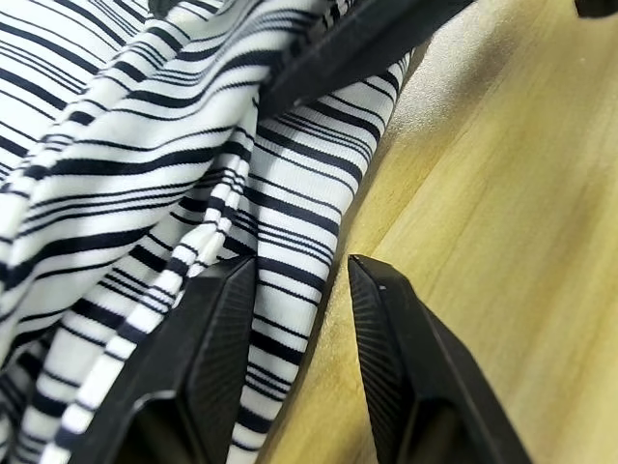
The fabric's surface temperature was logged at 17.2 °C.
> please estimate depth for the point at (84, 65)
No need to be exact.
10 cm.
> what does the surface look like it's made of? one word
Wood
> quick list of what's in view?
striped fabric, black gripper fingers, wooden surface
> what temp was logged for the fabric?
It was logged at 17.2 °C.
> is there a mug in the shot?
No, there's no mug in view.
